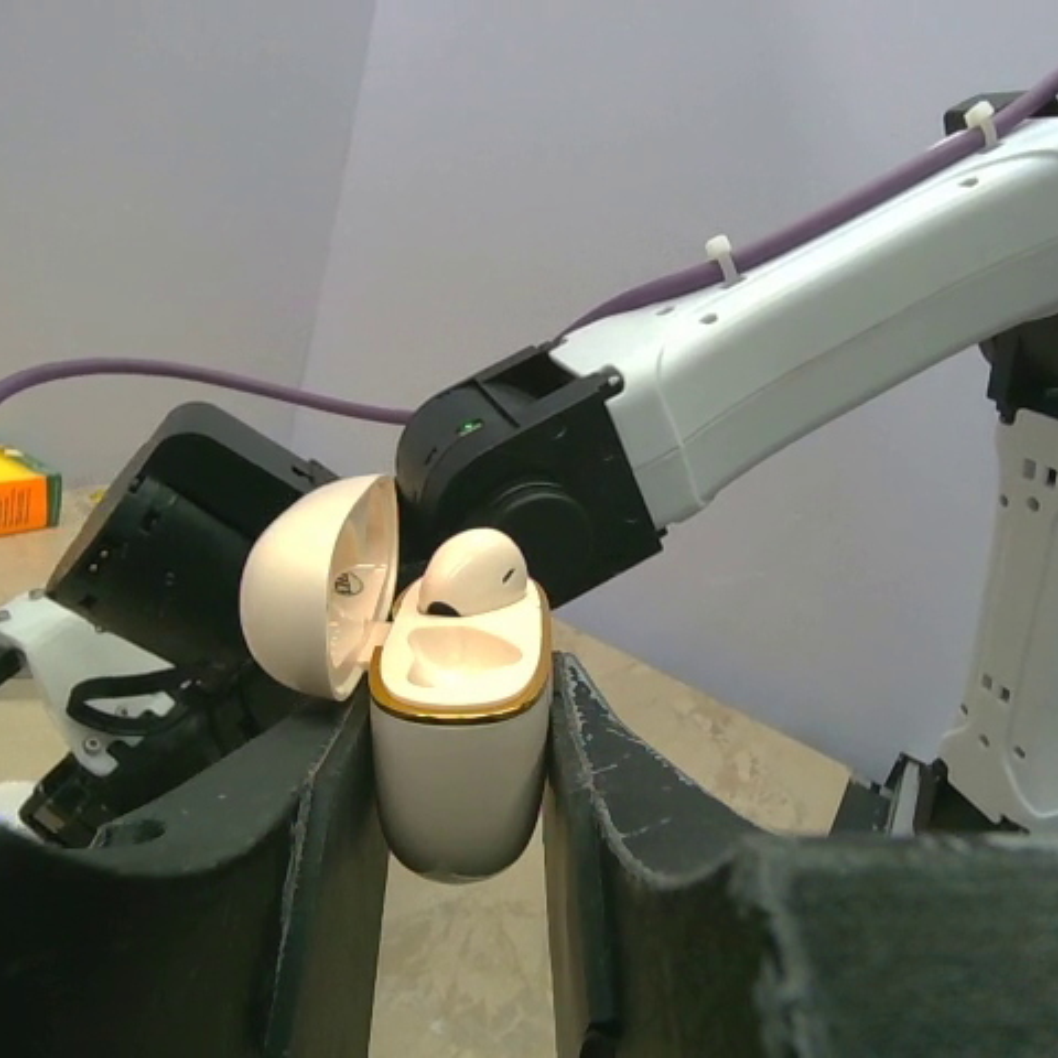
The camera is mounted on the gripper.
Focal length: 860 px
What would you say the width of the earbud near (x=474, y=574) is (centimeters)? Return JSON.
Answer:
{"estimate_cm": 1.5}
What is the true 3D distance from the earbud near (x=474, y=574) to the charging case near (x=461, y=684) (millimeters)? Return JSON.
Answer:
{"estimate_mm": 23}
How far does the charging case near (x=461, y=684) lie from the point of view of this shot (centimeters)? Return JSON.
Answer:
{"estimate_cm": 10.4}
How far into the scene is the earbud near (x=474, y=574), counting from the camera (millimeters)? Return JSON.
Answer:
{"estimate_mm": 123}
